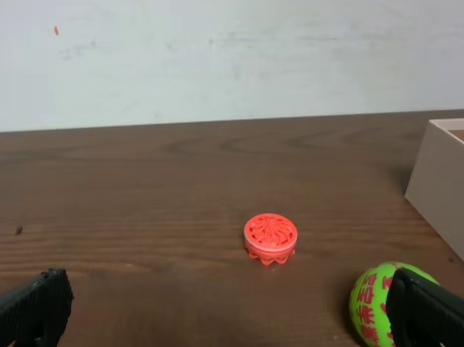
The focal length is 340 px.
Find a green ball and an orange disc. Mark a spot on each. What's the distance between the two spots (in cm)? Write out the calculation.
Green ball: at (370, 289), depth ≈ 23.2 cm
Orange disc: at (269, 230), depth ≈ 33.3 cm
Difference in the image plane ≈ 6.2 cm
Depth difference = 33.3 - 23.2 = 10.1 cm
Straight-line distance = √(difference in the image plane² + depth difference²) = √(6.2² + 10.1²) = 11.9 cm
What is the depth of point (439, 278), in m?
0.31
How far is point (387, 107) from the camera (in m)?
0.64
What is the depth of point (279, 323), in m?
0.27
